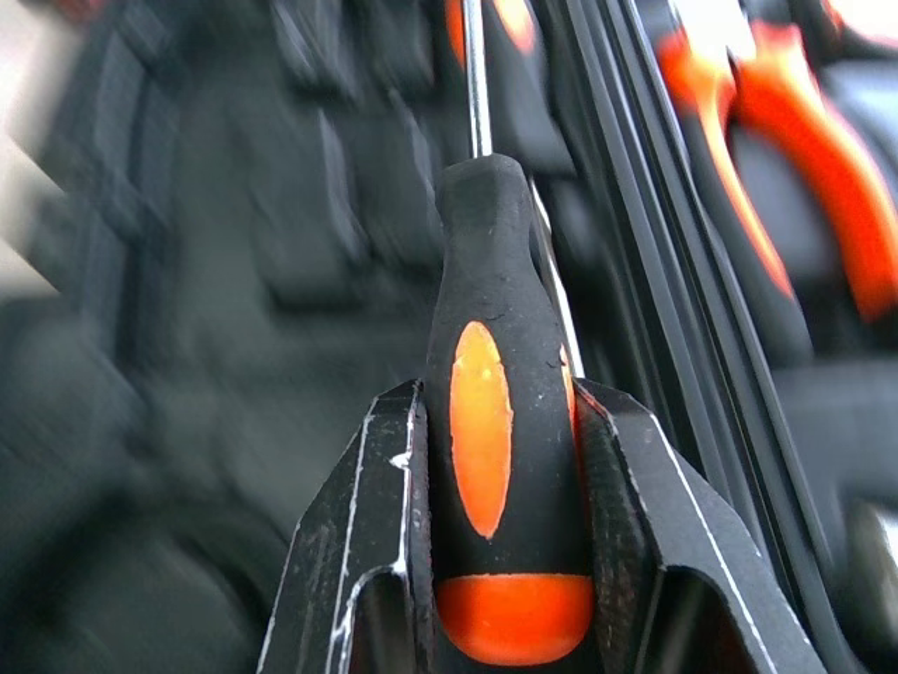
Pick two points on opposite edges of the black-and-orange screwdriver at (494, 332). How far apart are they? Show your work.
Physical span: about 2.0 cm
Opposite edges: (431, 338), (558, 327)
Apparent span = sqrt((558 - 431)^2 + (338 - 327)^2) = 127 px
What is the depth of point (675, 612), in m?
0.055
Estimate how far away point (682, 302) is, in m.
0.115
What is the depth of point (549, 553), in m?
0.068
